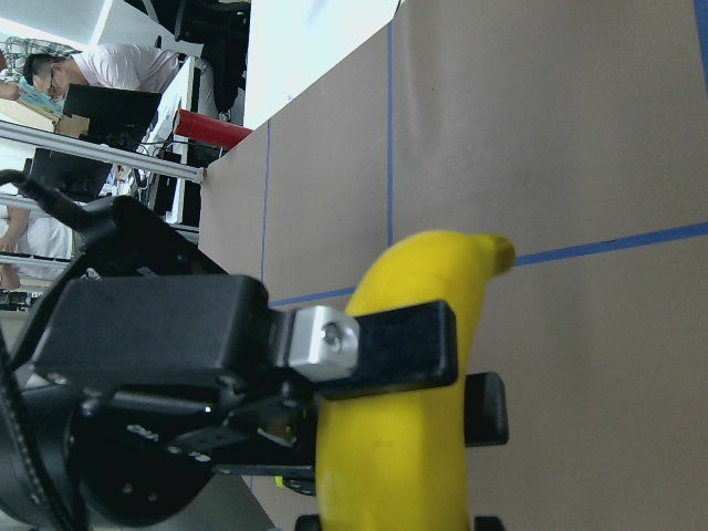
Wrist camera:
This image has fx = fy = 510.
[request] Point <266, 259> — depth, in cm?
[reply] around 102.6 cm
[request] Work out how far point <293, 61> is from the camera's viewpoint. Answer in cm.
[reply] around 126.0 cm
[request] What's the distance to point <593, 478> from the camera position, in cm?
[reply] around 44.1 cm
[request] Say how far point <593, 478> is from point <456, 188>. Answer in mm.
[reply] around 339 mm
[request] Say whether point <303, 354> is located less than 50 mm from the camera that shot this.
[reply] no
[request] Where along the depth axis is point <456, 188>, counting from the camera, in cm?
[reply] around 61.8 cm
